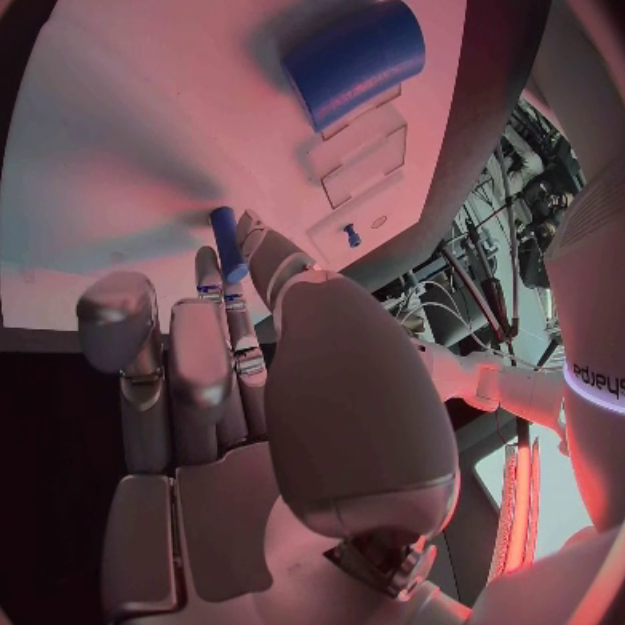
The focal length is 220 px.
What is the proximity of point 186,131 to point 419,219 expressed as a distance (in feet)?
1.20

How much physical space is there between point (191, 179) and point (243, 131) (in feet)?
0.12

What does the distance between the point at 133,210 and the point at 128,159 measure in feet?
0.09

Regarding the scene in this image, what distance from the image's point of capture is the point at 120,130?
5.4cm

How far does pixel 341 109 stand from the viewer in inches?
3.11

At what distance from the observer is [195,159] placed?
0.303 feet

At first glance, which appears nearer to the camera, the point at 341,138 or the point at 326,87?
the point at 326,87

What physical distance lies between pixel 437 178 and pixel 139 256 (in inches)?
12.93

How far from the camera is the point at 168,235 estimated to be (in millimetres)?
121

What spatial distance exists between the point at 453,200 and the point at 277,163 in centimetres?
35.3

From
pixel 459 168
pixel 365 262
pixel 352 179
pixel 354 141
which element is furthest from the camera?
pixel 365 262

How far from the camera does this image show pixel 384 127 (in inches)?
4.52

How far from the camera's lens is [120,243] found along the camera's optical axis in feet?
0.32

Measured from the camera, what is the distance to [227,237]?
0.12 metres

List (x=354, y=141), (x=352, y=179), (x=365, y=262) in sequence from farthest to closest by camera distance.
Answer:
(x=365, y=262) → (x=352, y=179) → (x=354, y=141)

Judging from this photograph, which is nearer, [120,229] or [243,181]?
[120,229]

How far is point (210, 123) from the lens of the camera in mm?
84

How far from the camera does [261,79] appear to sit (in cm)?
7.8

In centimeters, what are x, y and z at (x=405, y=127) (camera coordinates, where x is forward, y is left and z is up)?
(11.6, -6.4, 9.7)

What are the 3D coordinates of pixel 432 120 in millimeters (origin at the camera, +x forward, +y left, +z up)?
(144, -107, 130)

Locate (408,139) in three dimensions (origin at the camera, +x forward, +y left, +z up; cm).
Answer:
(15.5, -8.6, 11.7)

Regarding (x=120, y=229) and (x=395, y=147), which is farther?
(x=395, y=147)
